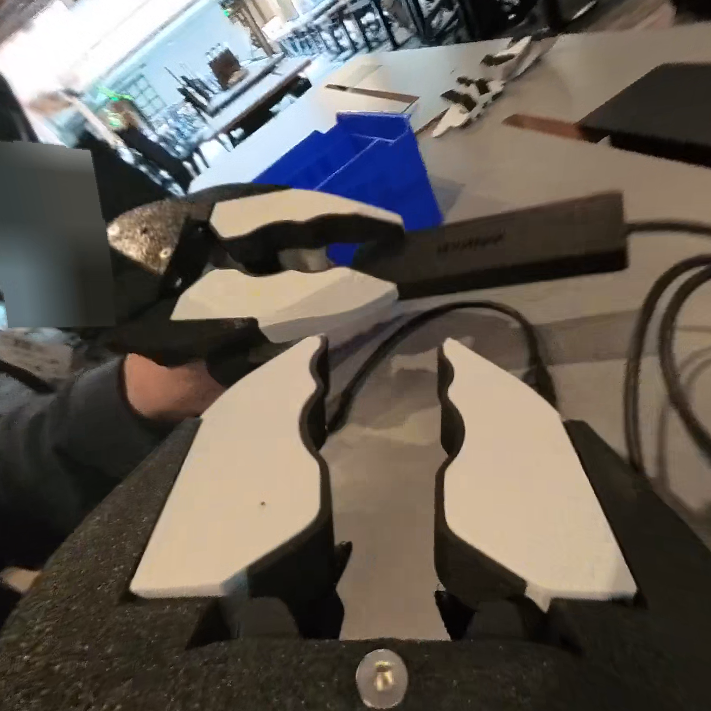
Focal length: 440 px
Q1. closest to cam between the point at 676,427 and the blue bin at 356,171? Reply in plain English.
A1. That's the point at 676,427.

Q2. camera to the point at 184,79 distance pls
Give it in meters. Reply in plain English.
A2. Roughly 4.705 m from the viewpoint.

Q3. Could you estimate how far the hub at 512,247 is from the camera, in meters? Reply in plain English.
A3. 0.159 m.

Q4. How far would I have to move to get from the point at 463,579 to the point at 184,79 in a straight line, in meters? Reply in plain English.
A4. 5.676 m or so.

